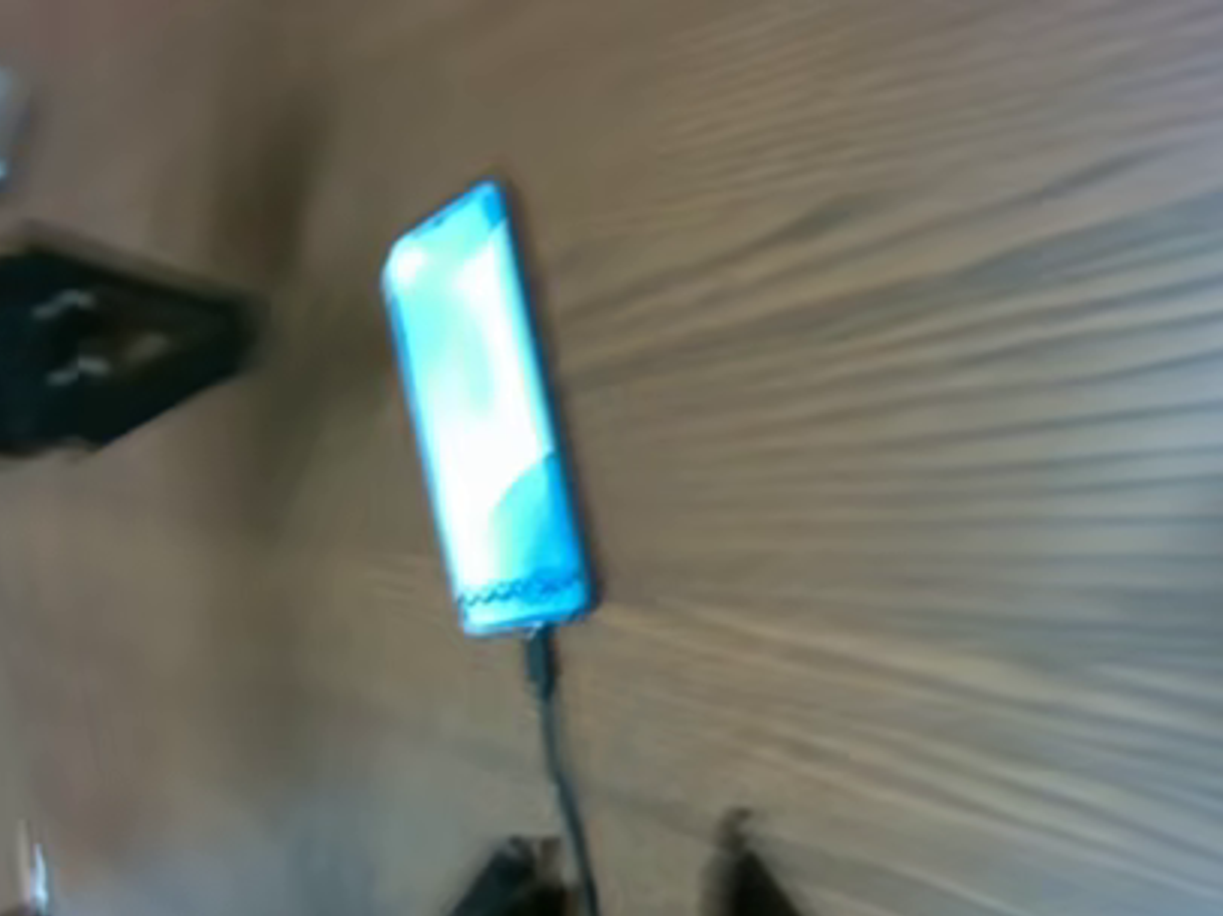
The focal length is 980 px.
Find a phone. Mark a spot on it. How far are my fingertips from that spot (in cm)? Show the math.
Where the fingertips would meet: at (646, 897), depth ≈ 9.5 cm
Phone: at (453, 272), depth ≈ 36.2 cm
Forward = object depth − fingertip depth = 36.2 − 9.5 = 26.7 cm
Right of the fingertips ≈ -7.2 cm
Down from the fingertips ≈ -13.3 cm
Straight-line distance = √(forward² + right² + down²) = √(26.7² + (-7.2)² + (-13.3)²) = 30.7 cm
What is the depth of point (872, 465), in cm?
27.3
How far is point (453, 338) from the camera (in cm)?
36.8
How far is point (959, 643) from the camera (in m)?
0.264
